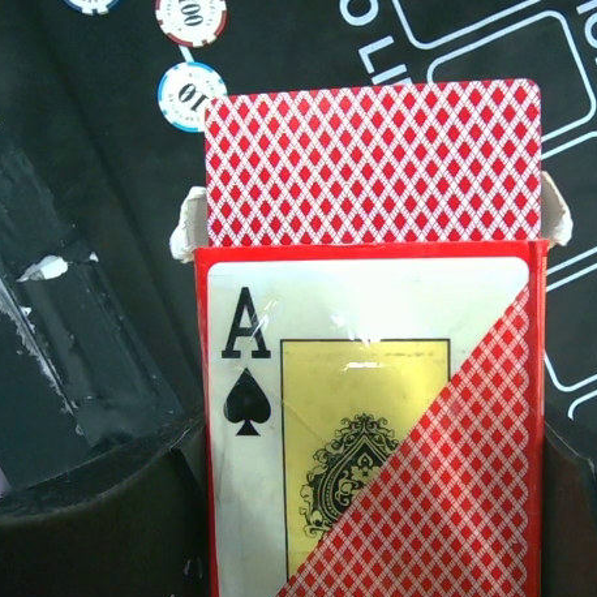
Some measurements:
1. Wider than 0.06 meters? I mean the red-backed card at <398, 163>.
no
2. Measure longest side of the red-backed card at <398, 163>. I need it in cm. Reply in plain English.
Along its longest axis, the red-backed card at <398, 163> measures 6.2 centimeters.
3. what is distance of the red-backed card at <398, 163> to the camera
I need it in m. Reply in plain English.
The red-backed card at <398, 163> appears at a camera distance of 0.103 meters.
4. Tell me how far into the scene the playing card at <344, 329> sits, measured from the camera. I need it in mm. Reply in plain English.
The playing card at <344, 329> sits 104 millimeters from the camera.
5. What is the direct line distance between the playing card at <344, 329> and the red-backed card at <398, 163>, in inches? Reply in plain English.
A string stretched from the playing card at <344, 329> to the red-backed card at <398, 163> would measure 1.2 inches.
